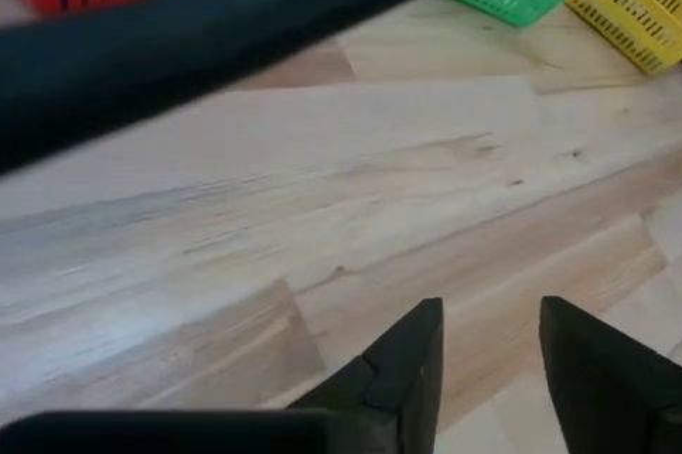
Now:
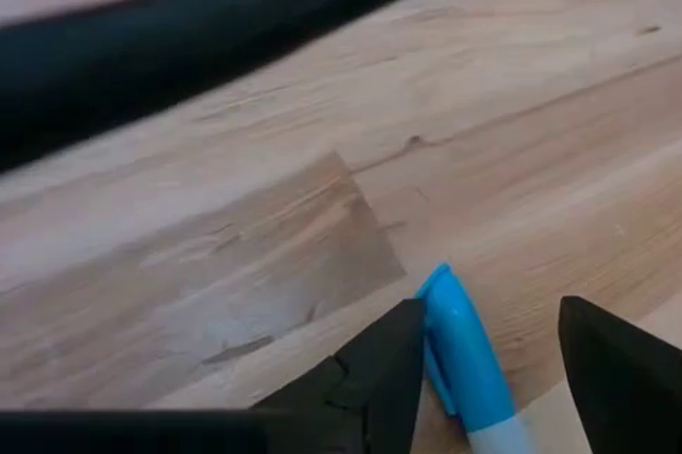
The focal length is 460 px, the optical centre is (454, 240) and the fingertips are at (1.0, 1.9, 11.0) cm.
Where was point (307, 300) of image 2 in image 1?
[255, 389]
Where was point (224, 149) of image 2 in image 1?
[204, 274]
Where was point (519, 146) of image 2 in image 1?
[413, 274]
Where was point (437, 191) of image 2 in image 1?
[353, 308]
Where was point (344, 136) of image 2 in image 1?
[291, 265]
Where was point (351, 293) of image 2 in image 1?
[285, 385]
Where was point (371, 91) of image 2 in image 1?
[312, 231]
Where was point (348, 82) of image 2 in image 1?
[296, 224]
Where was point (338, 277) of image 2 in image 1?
[278, 372]
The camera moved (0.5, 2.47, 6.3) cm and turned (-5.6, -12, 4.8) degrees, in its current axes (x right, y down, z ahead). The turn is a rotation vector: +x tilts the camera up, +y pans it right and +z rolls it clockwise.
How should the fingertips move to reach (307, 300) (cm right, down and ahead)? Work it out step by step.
Same point in image 1: (255, 389)
Lens distortion: small
Corrected for the turn = (255, 389) rotated by (5.6, 12, -4.8) degrees = (375, 344)
Parallax in x = 375 - 307 = 68 px
Pixels from centre = 375 - 454 = -79 px
Depth = (focal length * move right - pixels from centre * move ahead) / parallax = (460 * 0.5 - (-79) * 6.3) / 68 = (230 - (-497.7)) / 68 = 727.7 / 68 = 10.7 cm
Right of the camera = (x - centre x) * depth / focal length = (307 - 454) * 10.7 / 460 = -3.4 cm
Down from the camera = (y - centre y) * depth / focal length = (300 - 240) * 10.7 / 460 = 1.4 cm
From the fingertips = (right, down, depth) - fingertips = (-3.4, 1.4, 10.7) - (1.0, 1.9, 11.0) = (-4.4, -0.5, -0.3) cm
Is that point where the fingertips would close? maybe
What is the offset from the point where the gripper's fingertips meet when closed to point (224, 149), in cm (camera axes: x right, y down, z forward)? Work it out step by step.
Same point in image 1: (204, 274)
Lens distortion: small
Corrected for the turn = (204, 274) rotated by (5.6, 12, -4.8) degrees = (320, 243)
Parallax in x = 320 - 224 = 96 px
Pixels from centre = 320 - 454 = -134 px
Depth = (focal length * move right - pixels from centre * move ahead) / parallax = (460 * 0.5 - (-134) * 6.3) / 96 = (230 - (-844.2)) / 96 = 1074.2 / 96 = 11.2 cm
Right of the camera = (x - centre x) * depth / focal length = (224 - 454) * 11.2 / 460 = -5.6 cm
Down from the camera = (y - centre y) * depth / focal length = (149 - 240) * 11.2 / 460 = -2.2 cm
From the fingertips = (right, down, depth) - fingertips = (-5.6, -2.2, 11.2) - (1.0, 1.9, 11.0) = (-6.6, -4.1, 0.2) cm
Is that point where the fingertips would close? no
